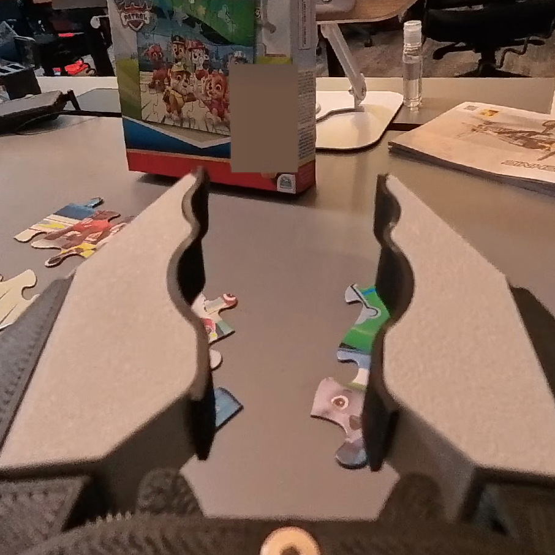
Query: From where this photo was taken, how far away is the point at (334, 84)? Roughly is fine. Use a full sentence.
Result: The photo places the point at (334, 84) at a depth of 0.63 m.
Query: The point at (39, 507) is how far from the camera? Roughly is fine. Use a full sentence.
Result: From the look of it, the point at (39, 507) is 0.06 m from the camera.
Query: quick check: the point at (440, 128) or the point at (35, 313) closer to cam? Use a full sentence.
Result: From the camera's viewpoint, the closer of the point at (440, 128) and the point at (35, 313) is the point at (35, 313).
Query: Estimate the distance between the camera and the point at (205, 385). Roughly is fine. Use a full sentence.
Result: The camera is separated from the point at (205, 385) by 0.08 m.
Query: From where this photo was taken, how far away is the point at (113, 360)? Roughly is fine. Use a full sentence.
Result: Looking through the camera, the point at (113, 360) is about 0.08 m away.
